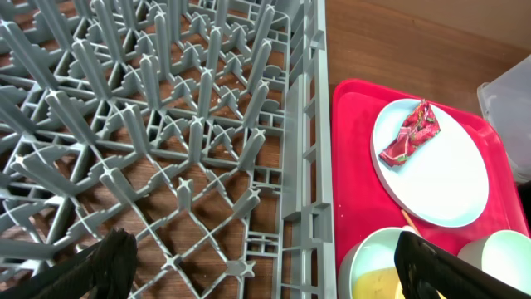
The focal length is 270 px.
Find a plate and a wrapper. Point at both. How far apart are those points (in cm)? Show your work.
Plate: at (439, 174), depth ≈ 37.9 cm
Wrapper: at (411, 135), depth ≈ 37.4 cm
Gap across the image ≈ 6.9 cm
Depth gap = 37.9 - 37.4 = 0.5 cm
Total distance = √(gap across the image² + depth gap²) = √(6.9² + 0.5²) = 6.9 cm
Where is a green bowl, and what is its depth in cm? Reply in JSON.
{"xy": [374, 257], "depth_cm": 26.7}
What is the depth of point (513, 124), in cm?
41.8
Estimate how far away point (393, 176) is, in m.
0.354
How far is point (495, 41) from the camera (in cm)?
57.7
